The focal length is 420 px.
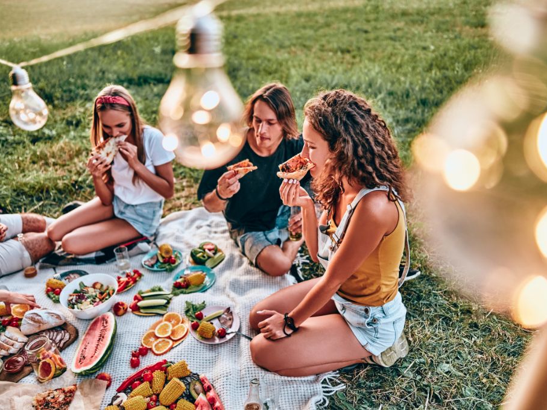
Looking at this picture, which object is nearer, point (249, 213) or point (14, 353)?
point (14, 353)

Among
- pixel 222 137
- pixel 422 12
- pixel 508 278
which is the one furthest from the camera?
pixel 422 12

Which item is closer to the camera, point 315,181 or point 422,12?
point 315,181

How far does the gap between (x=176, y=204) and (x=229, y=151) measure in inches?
156

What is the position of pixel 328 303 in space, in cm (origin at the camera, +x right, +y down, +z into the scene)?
(42, 74, 320)

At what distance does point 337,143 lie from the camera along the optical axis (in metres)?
2.60

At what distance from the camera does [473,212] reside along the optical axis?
0.39m

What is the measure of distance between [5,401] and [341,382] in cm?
218

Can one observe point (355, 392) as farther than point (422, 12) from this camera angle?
No

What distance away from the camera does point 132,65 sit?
8.56 m

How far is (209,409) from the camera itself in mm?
2656

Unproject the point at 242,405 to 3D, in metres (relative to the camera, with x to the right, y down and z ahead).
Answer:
(-0.21, 1.33, 2.79)

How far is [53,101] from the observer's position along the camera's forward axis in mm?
7201

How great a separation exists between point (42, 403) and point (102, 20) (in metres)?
8.37

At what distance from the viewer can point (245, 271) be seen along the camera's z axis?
396cm

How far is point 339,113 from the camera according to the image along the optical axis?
8.46ft

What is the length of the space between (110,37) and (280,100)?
1834mm

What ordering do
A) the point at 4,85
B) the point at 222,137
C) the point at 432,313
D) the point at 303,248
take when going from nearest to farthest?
the point at 222,137 → the point at 432,313 → the point at 303,248 → the point at 4,85

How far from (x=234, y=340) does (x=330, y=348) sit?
31.1 inches

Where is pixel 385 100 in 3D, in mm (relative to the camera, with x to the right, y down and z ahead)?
(1833, -1712, 7014)

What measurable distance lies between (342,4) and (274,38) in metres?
3.29

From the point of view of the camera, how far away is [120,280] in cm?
379

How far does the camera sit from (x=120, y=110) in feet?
12.1
